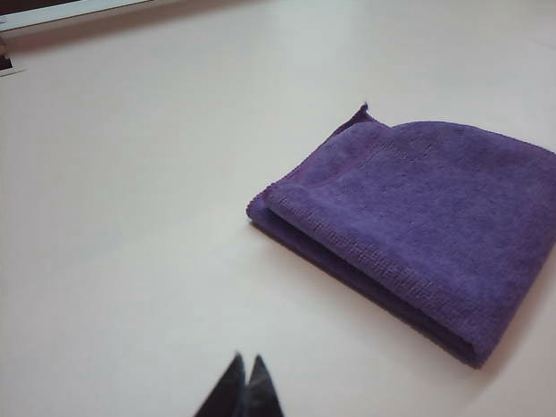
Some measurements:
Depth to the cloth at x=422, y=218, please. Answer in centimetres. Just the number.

23.8

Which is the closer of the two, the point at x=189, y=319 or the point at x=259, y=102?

point at x=189, y=319

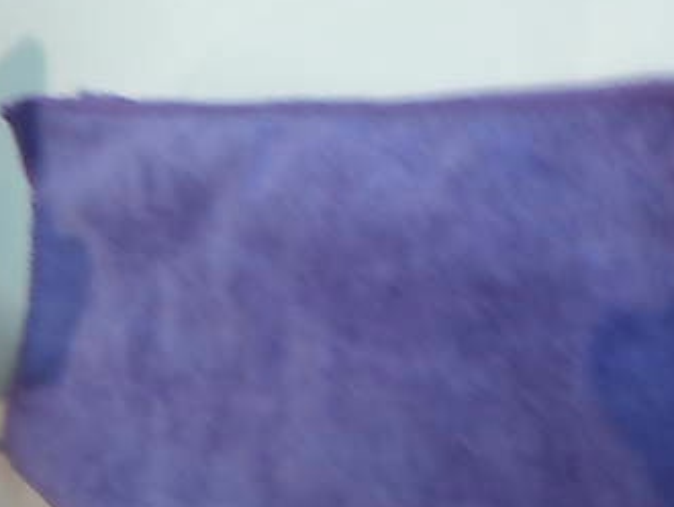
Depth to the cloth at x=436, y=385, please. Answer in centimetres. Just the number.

19.7

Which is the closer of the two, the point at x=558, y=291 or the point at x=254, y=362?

point at x=558, y=291

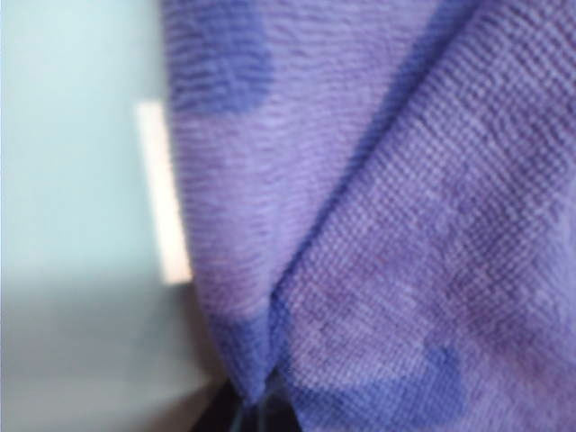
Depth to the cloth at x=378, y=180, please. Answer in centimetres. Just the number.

9.1

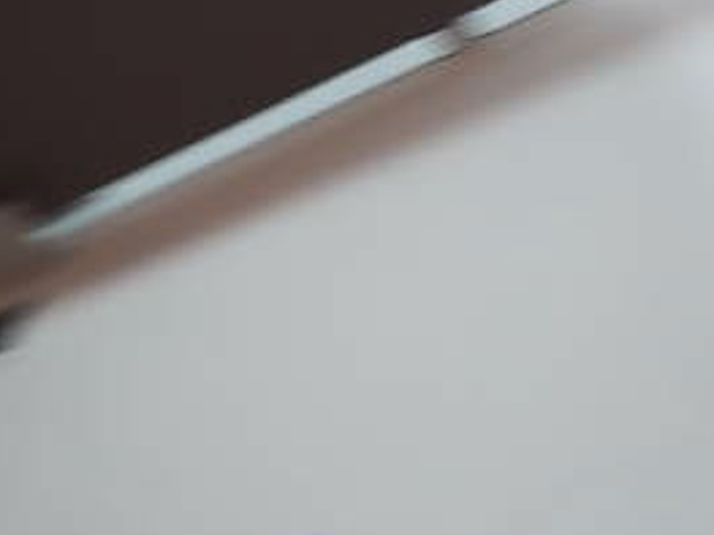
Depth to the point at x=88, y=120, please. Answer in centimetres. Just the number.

79.3

